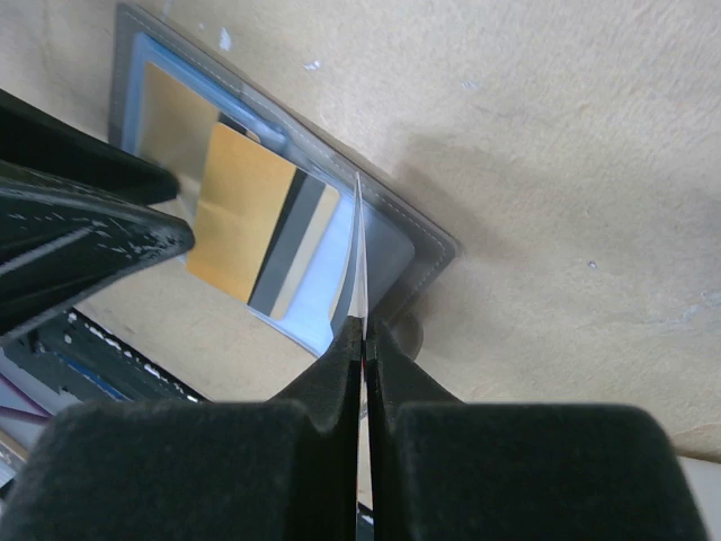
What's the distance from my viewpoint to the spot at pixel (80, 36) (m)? 0.19 m.
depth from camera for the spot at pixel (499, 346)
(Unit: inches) 7 in.
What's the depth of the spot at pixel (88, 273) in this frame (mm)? 157 mm.
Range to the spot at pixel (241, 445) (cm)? 3 cm.
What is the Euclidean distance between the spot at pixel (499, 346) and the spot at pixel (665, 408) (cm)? 6 cm.
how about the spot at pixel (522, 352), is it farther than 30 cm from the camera No.
